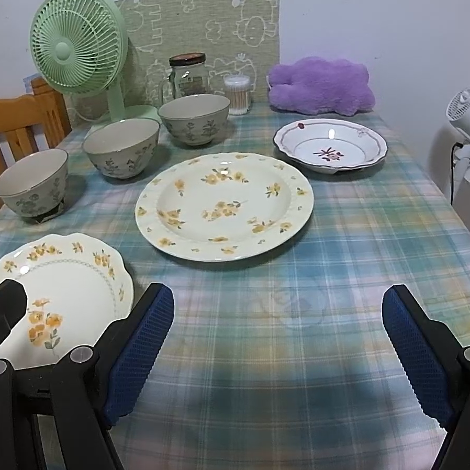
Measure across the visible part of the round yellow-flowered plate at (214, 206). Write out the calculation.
Actual size ≈ 20.1 cm
Opposite edges: (135, 215), (313, 199)
Apparent size = √((313 − 135)² + (215 − 199)²) = 179 px
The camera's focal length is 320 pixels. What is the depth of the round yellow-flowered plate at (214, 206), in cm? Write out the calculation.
Depth = focal length × actual size / apparent size = 320 × 20.1 / 179 = 35.9 cm
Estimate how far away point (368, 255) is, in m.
0.333
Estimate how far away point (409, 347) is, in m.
0.089
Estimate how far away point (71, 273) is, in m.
0.290
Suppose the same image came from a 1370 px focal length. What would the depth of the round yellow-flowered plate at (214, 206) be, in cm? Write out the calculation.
Depth = focal length × actual size / apparent size = 1370 × 20.1 / 179 = 153.8 cm
